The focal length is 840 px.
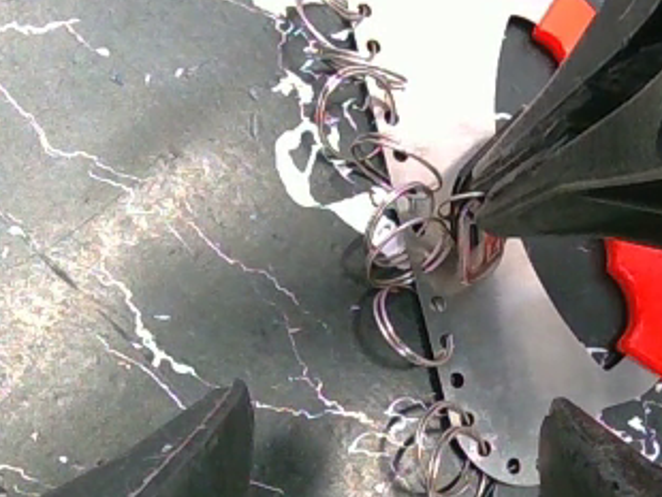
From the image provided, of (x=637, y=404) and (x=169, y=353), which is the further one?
(x=637, y=404)

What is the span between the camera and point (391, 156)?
0.22 m

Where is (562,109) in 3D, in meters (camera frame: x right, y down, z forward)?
(0.044, -0.026, 0.156)

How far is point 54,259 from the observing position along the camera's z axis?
0.19 m

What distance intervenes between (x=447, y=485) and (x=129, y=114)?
117mm

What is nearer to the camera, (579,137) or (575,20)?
(579,137)

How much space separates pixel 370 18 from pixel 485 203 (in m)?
0.07

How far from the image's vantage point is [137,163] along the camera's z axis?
0.656ft

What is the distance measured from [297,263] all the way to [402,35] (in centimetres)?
7.0

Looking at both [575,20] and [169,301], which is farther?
[575,20]

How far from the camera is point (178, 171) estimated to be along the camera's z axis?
20.2 cm

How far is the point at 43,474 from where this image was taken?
177mm

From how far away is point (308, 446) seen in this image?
195 mm

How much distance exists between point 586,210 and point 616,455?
0.239 feet

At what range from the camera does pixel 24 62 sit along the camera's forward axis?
0.650ft

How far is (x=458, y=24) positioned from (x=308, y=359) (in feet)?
0.34

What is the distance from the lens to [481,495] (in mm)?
205

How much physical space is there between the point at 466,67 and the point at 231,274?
89 mm

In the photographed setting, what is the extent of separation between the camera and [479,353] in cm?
21.2

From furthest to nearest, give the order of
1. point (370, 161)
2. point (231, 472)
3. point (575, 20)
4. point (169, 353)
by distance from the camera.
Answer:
point (575, 20)
point (370, 161)
point (169, 353)
point (231, 472)

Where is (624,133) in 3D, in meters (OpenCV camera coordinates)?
(0.048, -0.019, 0.134)

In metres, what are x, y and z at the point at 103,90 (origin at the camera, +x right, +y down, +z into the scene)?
(-0.052, -0.036, 0.202)

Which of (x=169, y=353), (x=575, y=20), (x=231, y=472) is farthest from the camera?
(x=575, y=20)
